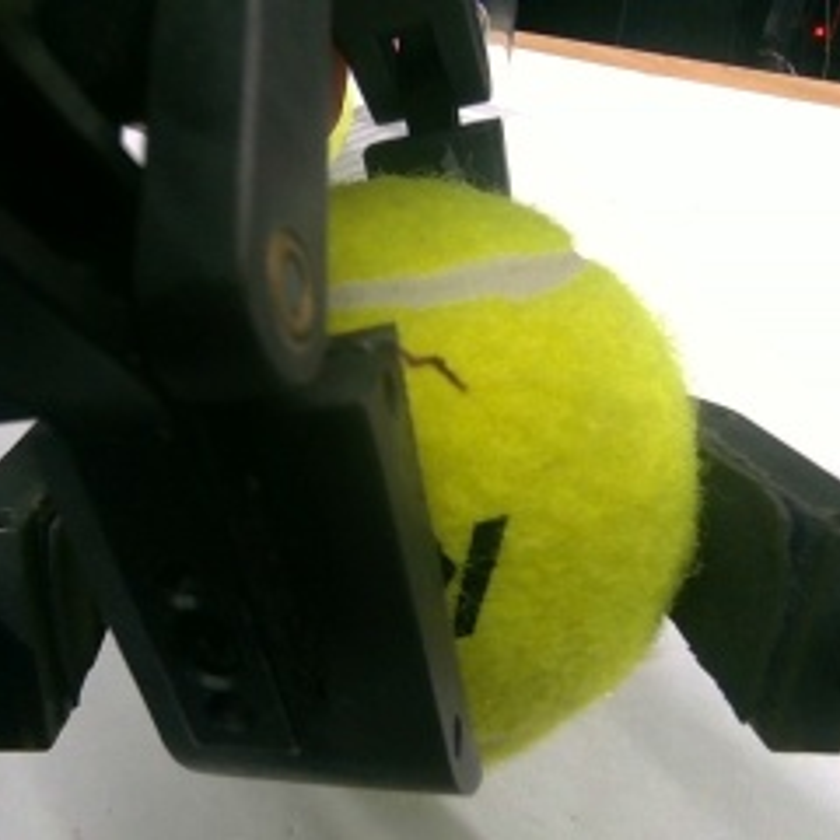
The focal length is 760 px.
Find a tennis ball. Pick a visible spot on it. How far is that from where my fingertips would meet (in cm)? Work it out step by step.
Where the fingertips would meet: pixel (380, 464), depth ~ 11.2 cm
Tennis ball: pixel (551, 407), depth ~ 5.3 cm
Ahead = object depth - fingertip depth = 5.3 - 11.2 = -5.9 cm
Right of the fingertips ~ 0.7 cm
Down from the fingertips ~ -0.7 cm
Total distance = sqrt(ahead**2 + right**2 + down**2) = sqrt((-5.9)**2 + 0.7**2 + (-0.7)**2) = 6.0 cm
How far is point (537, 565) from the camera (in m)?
0.053
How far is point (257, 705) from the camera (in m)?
0.056
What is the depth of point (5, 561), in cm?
6.7
